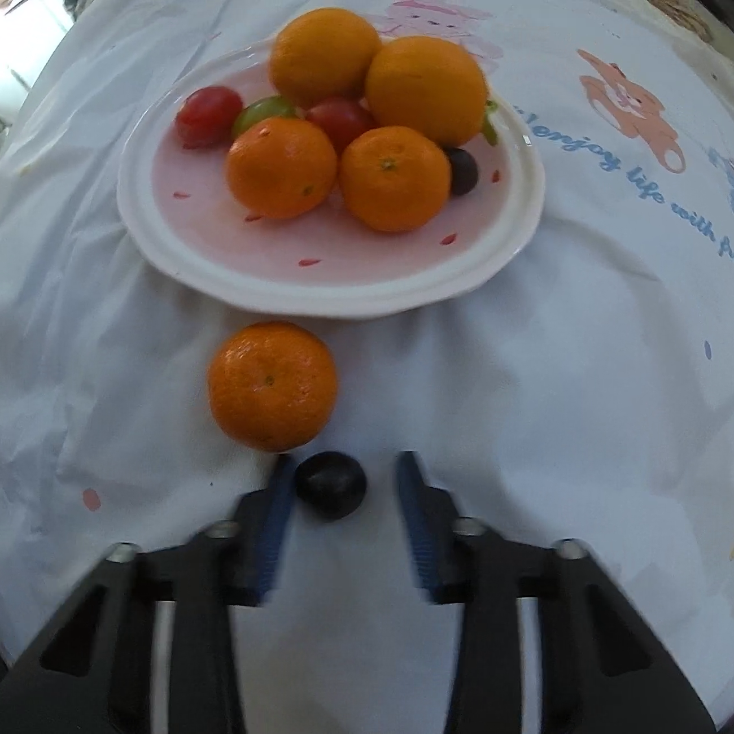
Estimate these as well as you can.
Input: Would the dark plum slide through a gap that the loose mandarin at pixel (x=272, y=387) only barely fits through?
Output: yes
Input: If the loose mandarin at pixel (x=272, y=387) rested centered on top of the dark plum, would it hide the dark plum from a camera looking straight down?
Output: yes
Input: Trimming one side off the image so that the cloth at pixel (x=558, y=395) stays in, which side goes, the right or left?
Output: left
